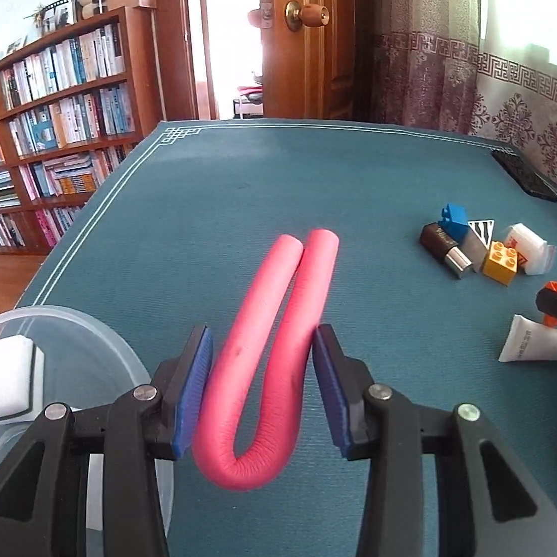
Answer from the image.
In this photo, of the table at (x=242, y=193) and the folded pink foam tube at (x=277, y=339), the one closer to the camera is the folded pink foam tube.
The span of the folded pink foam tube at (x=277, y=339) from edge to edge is thirty millimetres.
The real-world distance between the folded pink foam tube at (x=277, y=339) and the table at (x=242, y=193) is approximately two hundred fifty-four millimetres.
